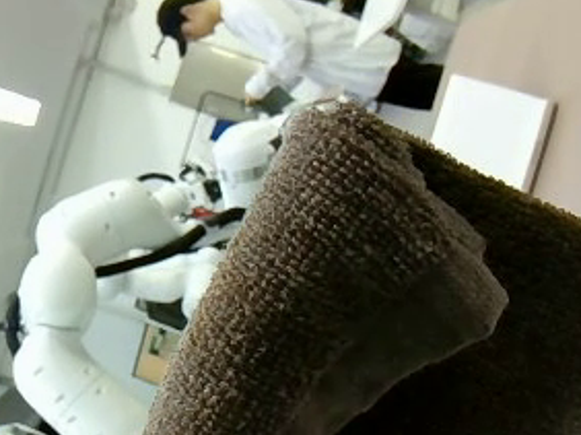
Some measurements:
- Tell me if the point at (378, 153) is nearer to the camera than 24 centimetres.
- yes
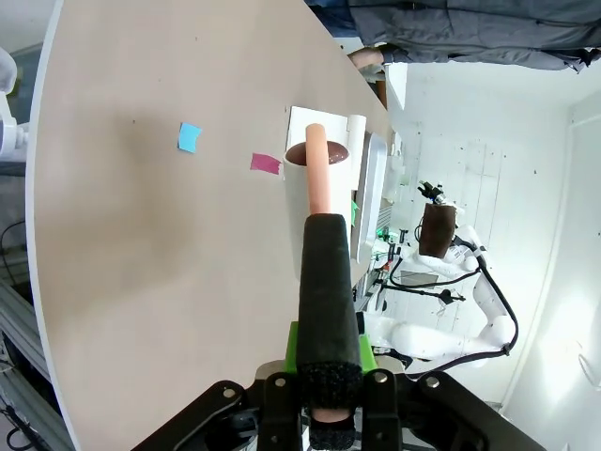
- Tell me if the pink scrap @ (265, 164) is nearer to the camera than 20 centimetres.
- no
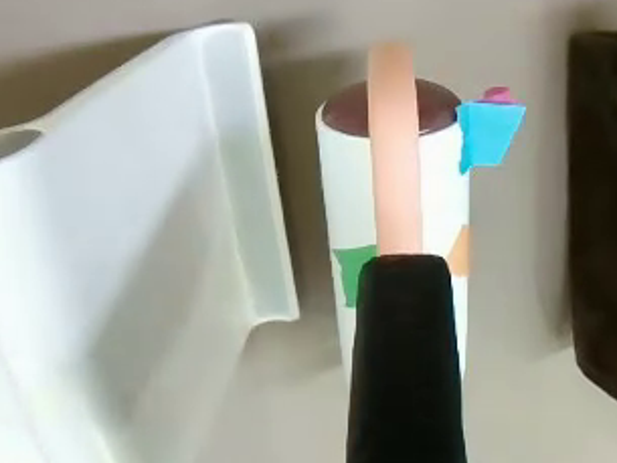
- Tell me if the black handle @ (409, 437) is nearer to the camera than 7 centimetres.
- no
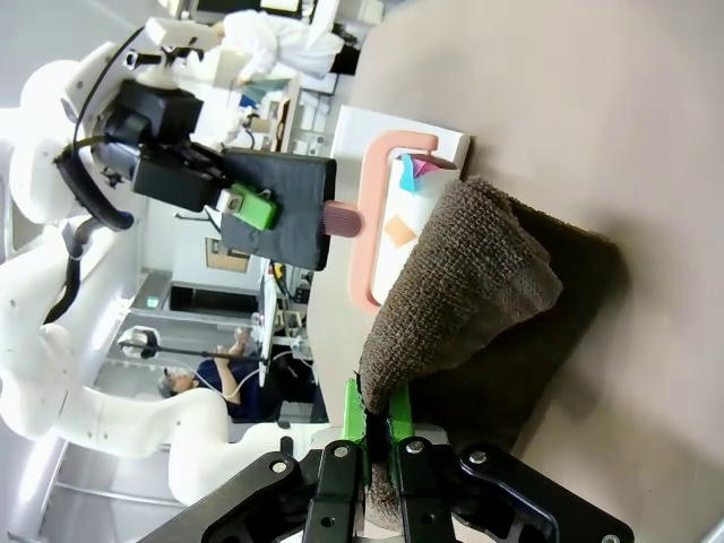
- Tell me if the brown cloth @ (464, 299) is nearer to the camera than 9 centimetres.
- no
